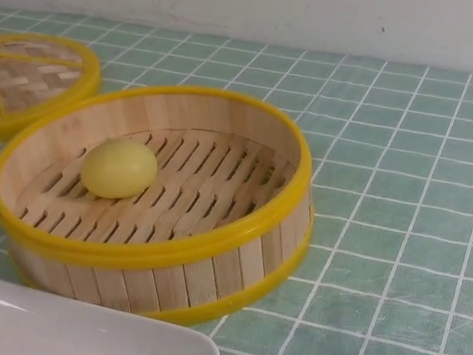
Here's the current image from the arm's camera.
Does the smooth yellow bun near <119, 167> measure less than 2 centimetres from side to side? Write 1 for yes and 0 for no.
0

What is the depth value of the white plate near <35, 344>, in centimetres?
43.7 centimetres

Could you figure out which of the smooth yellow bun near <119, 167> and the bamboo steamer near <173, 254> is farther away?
the smooth yellow bun

